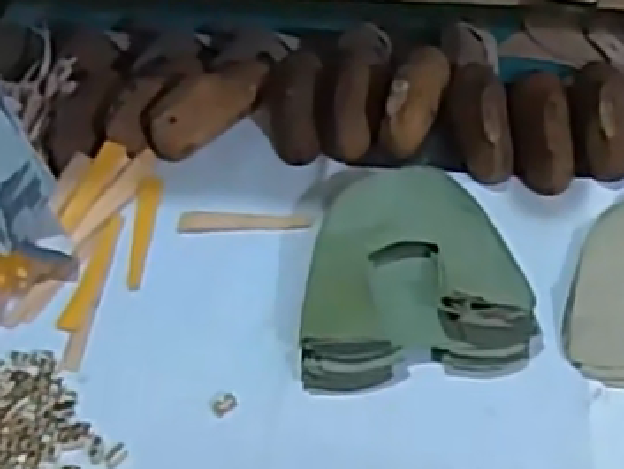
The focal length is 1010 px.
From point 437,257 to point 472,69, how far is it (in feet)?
0.707

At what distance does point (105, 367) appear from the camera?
78.0 cm

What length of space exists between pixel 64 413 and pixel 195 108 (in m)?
0.301

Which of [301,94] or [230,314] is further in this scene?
[301,94]

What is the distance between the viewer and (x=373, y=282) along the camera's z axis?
2.516 feet

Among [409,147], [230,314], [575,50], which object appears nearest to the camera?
[230,314]

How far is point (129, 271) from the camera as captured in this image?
0.840 metres

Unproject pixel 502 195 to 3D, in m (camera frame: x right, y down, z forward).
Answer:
(0.161, -0.033, 0.841)

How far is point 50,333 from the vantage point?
0.808 m

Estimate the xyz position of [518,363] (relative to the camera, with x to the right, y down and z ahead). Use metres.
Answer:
(0.150, 0.094, 0.732)

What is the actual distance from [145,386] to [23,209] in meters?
0.174

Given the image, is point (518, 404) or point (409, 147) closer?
point (518, 404)

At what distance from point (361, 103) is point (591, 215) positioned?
22.1 centimetres

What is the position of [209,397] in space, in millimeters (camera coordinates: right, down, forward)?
(-75, 119, 748)

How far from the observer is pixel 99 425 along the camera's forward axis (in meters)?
0.744

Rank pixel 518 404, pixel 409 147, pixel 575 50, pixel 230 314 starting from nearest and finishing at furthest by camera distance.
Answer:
pixel 518 404, pixel 230 314, pixel 409 147, pixel 575 50

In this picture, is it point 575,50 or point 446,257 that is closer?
point 446,257

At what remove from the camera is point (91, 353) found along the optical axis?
79.2 cm

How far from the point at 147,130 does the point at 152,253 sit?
0.393 ft

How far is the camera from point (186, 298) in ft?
2.685

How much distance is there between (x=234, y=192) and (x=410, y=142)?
161 millimetres

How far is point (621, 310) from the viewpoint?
74.1 centimetres

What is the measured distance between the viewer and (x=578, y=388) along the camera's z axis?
28.16 inches
